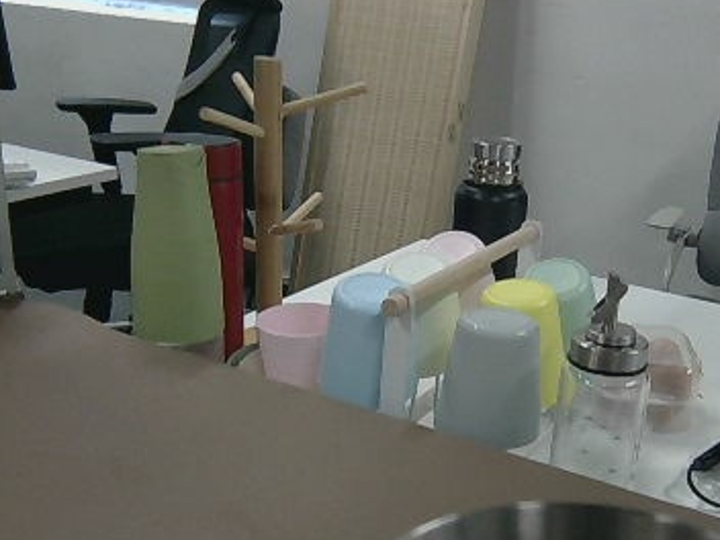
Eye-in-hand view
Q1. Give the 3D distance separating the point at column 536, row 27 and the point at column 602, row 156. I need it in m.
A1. About 0.36 m

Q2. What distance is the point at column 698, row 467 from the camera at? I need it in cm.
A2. About 74 cm

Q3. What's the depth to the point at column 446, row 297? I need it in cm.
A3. About 72 cm

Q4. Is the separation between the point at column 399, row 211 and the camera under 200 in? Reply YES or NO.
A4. YES

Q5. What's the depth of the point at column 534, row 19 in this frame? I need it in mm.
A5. About 2381 mm

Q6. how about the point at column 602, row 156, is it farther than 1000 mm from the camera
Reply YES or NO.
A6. YES

